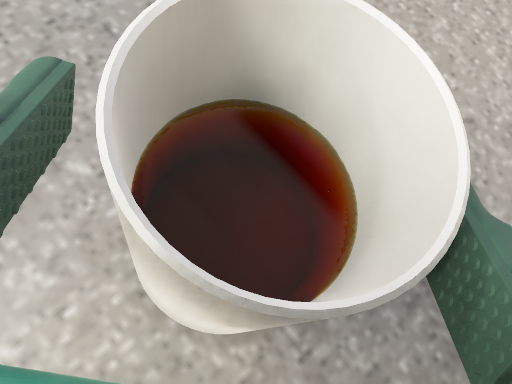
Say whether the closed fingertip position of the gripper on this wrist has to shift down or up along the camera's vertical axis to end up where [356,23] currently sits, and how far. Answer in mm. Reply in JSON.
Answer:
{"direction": "up", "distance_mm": 29}

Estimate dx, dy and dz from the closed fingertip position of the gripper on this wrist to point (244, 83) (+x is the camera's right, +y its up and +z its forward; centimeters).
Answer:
(-0.2, 2.0, 0.9)

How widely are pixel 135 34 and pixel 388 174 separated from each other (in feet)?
0.262

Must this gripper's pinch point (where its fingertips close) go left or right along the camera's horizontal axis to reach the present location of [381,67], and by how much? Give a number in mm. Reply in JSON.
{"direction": "right", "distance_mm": 35}

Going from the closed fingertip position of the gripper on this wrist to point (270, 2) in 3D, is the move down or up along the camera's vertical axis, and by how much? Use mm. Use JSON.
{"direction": "up", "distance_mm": 34}

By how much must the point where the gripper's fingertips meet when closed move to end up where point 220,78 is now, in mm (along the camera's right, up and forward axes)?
(-10, 20, 4)

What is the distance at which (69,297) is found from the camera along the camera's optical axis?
0.175 m

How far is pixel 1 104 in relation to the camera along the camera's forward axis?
0.103 meters

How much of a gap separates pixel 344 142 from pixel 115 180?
0.088 metres

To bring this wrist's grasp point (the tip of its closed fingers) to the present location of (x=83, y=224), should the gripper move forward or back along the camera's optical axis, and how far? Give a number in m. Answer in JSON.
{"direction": "forward", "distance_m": 0.040}

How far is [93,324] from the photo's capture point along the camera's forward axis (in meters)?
0.173

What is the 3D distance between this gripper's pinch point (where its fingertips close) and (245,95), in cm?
2.3

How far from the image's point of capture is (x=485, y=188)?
23.5cm

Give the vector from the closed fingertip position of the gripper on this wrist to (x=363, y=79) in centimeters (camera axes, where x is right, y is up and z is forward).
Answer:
(3.2, 1.7, -0.9)

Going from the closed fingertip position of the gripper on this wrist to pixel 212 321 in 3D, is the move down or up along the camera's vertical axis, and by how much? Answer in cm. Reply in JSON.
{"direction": "down", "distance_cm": 5.0}

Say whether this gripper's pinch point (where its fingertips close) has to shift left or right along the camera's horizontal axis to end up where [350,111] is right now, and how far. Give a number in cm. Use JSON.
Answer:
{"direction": "right", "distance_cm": 3.0}

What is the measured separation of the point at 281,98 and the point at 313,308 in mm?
88

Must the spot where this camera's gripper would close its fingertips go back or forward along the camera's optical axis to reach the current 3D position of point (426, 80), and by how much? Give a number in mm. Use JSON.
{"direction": "back", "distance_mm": 25}

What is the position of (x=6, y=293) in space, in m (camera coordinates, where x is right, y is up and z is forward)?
(-0.089, -0.036, 0.171)

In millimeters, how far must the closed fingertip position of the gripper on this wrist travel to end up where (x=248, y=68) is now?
23
